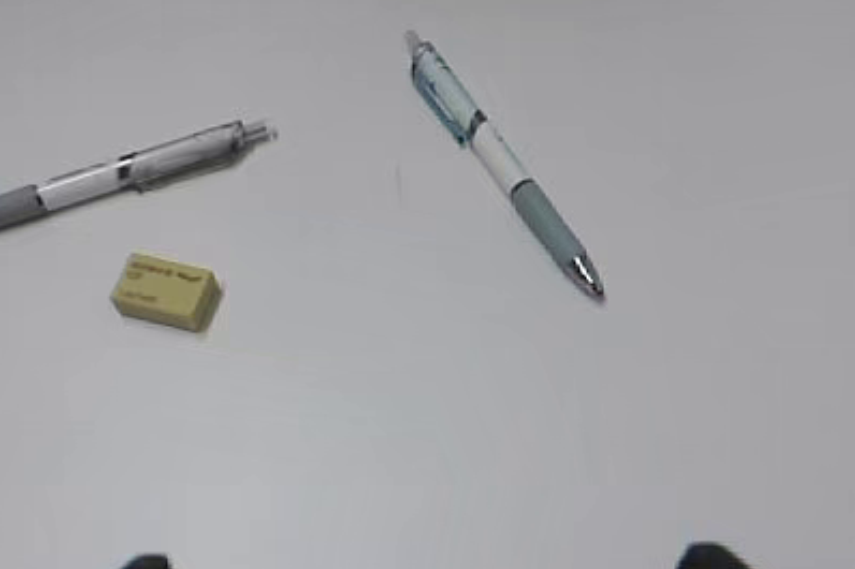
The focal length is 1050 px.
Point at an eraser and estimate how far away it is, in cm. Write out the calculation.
Position in the image: (168, 290)
Edge pixels: (117, 281), (217, 304)
Span in pixels = sqrt((217 - 117)^2 + (304 - 281)^2) = 103 px
True span: about 3.7 cm
Depth = focal length * true span / span in pixels = 1050 * 3.7 / 103 = 37.7 cm
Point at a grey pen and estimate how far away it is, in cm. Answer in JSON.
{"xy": [91, 179], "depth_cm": 40.8}
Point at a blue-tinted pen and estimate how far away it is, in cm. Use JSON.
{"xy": [505, 162], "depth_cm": 40.8}
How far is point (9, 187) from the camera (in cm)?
41.8
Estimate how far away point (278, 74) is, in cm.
44.1
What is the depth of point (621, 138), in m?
0.42
